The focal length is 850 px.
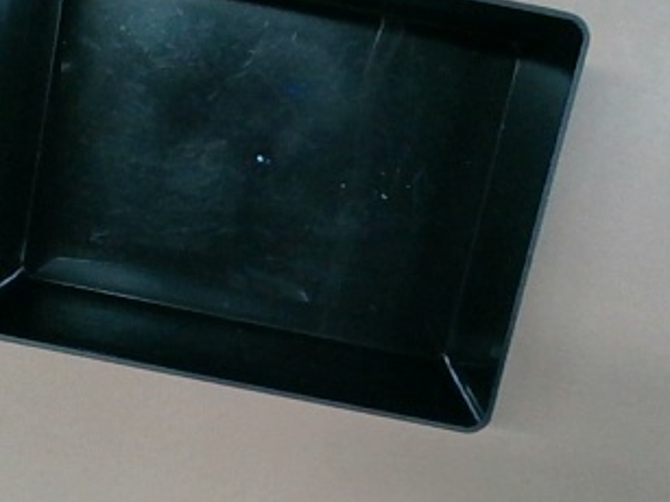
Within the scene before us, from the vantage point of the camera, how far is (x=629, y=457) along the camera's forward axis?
612 mm

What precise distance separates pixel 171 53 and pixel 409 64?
156mm

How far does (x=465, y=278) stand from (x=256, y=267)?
142mm

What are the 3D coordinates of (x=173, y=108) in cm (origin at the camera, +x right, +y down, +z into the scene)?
(-10.8, -9.5, 55.4)

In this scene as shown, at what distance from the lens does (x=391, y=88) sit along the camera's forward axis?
0.556 metres

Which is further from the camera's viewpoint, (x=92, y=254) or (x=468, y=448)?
(x=468, y=448)

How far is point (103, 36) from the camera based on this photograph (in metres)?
0.543

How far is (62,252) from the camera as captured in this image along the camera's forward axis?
22.39 inches

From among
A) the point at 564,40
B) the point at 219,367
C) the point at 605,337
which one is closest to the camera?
the point at 564,40

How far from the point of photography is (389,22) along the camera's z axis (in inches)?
21.52

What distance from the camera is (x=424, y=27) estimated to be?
0.548 metres

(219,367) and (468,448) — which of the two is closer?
(219,367)

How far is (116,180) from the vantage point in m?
0.562

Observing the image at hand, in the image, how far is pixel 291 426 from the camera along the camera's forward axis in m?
0.600

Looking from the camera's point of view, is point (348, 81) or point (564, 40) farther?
point (348, 81)

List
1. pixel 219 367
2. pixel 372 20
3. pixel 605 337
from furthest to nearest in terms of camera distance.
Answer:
1. pixel 605 337
2. pixel 372 20
3. pixel 219 367

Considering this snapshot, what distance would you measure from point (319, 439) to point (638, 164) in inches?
11.26

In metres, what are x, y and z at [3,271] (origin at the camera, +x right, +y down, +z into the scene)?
(-0.218, 0.014, 0.539)

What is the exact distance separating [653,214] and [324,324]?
232mm

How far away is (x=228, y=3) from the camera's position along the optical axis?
0.541 metres

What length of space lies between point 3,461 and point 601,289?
43.8cm

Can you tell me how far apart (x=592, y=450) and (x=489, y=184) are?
204mm

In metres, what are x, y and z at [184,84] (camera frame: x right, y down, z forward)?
(-0.100, -0.111, 0.551)
